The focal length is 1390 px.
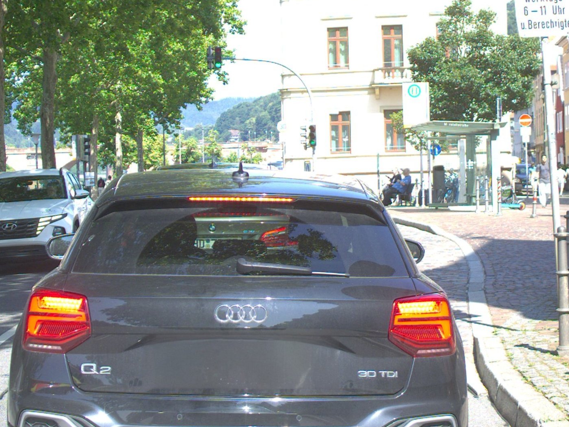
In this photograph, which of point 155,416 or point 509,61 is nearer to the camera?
point 155,416

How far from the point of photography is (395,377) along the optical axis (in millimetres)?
4926

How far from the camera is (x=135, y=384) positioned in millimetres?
4801

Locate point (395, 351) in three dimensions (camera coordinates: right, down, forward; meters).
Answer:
(0.39, 0.48, 4.91)

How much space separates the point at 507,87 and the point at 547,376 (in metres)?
34.9

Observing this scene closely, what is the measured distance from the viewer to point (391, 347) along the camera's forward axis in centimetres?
490

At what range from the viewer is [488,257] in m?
21.2

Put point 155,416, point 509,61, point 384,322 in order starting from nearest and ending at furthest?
1. point 155,416
2. point 384,322
3. point 509,61

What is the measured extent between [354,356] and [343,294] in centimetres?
22

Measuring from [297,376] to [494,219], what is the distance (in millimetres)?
25265

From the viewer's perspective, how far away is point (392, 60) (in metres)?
68.6

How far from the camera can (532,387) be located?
8732mm

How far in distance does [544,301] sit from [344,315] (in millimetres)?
9970

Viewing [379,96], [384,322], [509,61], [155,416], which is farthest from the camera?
[379,96]

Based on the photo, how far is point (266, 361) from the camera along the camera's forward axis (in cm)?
501

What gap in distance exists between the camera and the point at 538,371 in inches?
367

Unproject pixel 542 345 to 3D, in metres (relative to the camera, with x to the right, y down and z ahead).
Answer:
(1.92, 0.98, 10.40)

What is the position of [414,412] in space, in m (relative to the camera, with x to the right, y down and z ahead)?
(0.46, 0.70, 4.99)

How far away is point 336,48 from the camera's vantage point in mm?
68956

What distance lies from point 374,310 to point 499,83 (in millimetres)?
38903

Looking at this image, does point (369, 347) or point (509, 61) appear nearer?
point (369, 347)

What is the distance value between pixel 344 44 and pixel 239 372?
213 feet

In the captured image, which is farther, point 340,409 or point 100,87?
point 100,87
